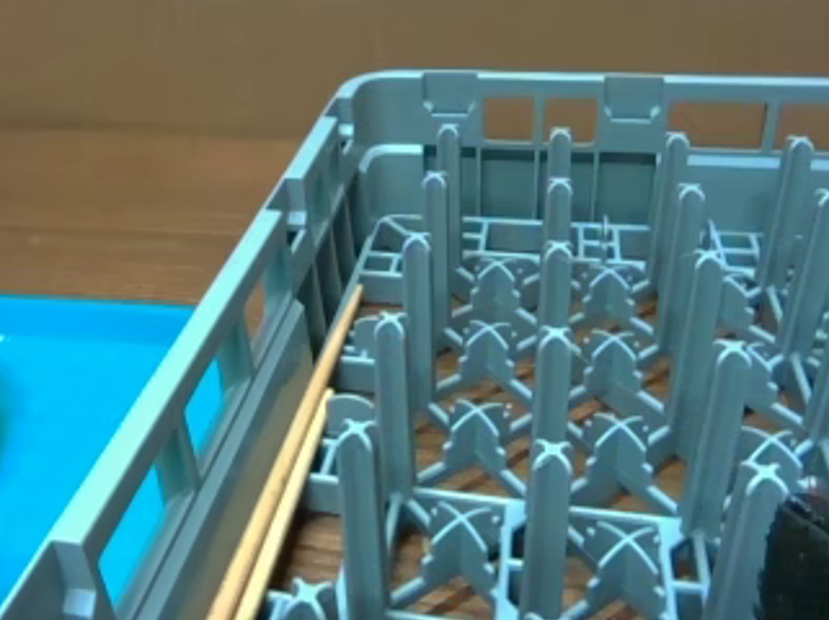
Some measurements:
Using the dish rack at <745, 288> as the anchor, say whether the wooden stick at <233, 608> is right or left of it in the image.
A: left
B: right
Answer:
A
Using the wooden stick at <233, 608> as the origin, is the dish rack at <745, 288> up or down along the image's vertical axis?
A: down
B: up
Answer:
B
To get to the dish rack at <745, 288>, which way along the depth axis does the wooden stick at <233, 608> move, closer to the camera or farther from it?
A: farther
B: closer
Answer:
A
